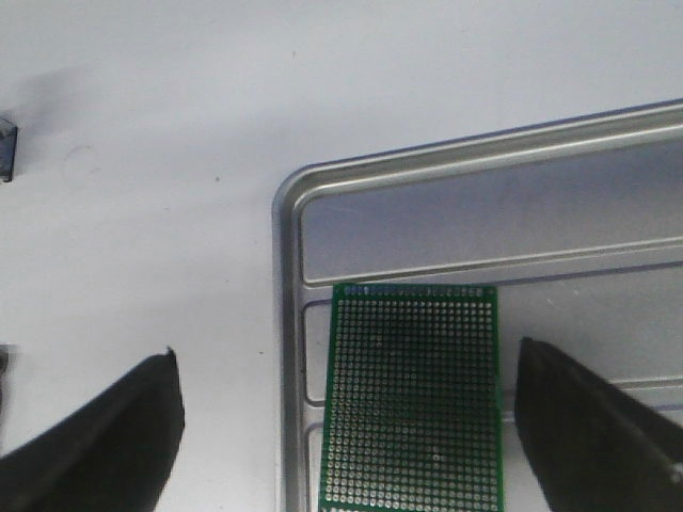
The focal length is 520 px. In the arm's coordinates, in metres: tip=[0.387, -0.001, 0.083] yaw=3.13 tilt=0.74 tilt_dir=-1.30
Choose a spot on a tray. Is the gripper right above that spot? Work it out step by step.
Tray: at (289, 321)
Where the gripper would land: (403, 404)
Gap right in the image ≈ -0.042 m
Gap up in the image ≈ 0.032 m
Image right, in the arm's axes = (cos(yaw), sin(yaw)) = (cos(3.13), sin(3.13)) = (-1.000, 0.012)
Image up, in the arm's axes = (-sin(yaw), cos(yaw)) = (-0.012, -1.000)
Move = gap right * image right + gap up * image up = -0.042 * (-1.000, 0.012) + 0.032 * (-0.012, -1.000) = (0.042, -0.033) m
Goal = tip + move = (0.387, -0.001) + (0.042, -0.033) = (0.429, -0.034) m
Length of the move = sqrt(0.042^2 + (-0.033)^2) = 0.053 m
Lined up (within 0.02 m)? 0.053 >= 0.02, so no
